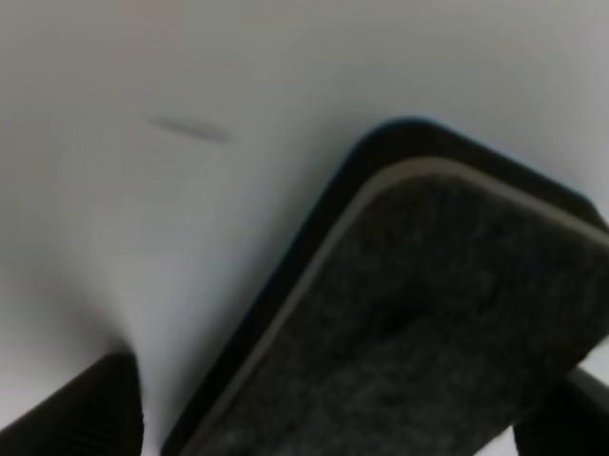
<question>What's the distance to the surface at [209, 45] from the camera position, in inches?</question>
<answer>3.2 inches</answer>
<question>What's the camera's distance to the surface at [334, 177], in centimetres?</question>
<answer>9.6 centimetres</answer>
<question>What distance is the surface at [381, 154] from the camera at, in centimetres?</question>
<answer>9.2 centimetres</answer>
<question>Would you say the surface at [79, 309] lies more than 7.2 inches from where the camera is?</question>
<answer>no</answer>
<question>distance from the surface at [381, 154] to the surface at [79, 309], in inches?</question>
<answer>2.6 inches</answer>
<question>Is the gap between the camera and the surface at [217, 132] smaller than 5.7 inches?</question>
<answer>yes</answer>
